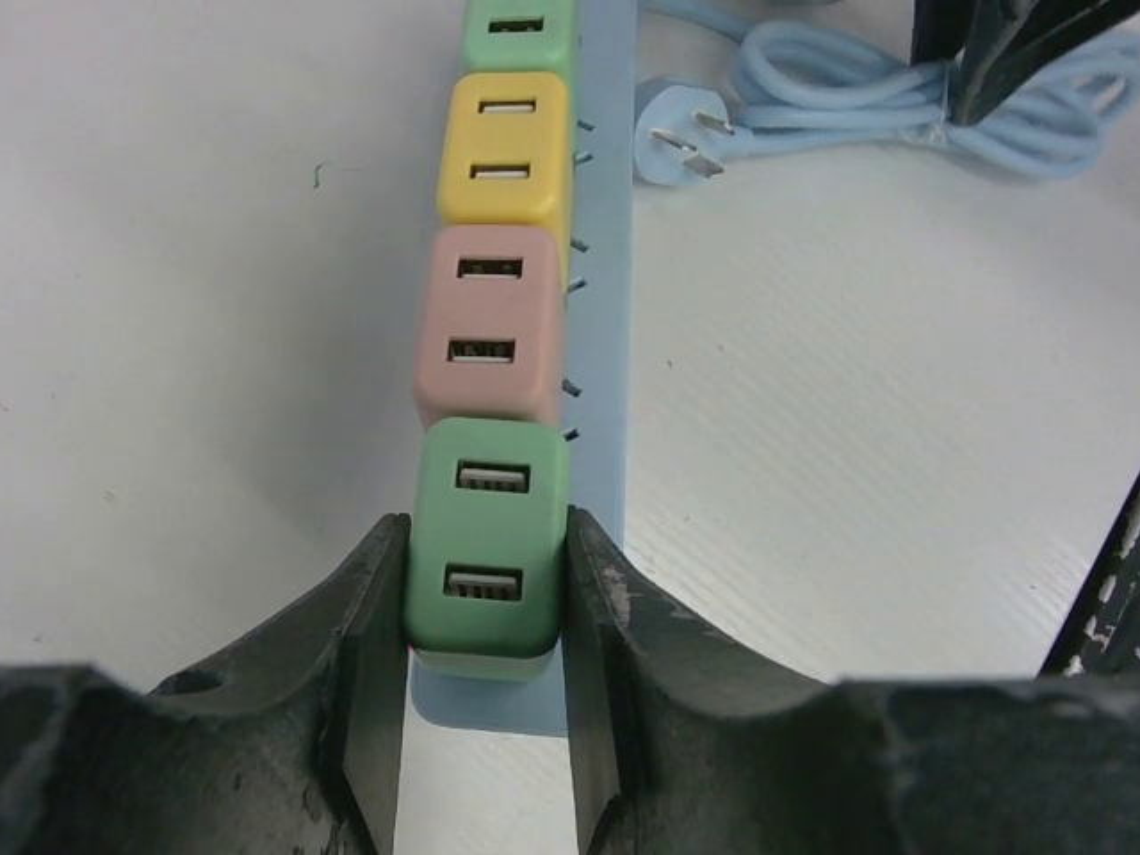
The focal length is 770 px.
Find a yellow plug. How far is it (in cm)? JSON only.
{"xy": [504, 150], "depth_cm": 14.9}
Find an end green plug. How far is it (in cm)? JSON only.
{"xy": [488, 537], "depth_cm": 12.3}
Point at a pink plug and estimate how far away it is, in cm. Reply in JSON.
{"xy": [488, 321], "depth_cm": 13.4}
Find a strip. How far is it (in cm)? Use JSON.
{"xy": [602, 357], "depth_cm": 17.3}
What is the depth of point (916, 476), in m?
0.278
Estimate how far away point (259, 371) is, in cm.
24.3
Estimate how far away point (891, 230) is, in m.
0.298
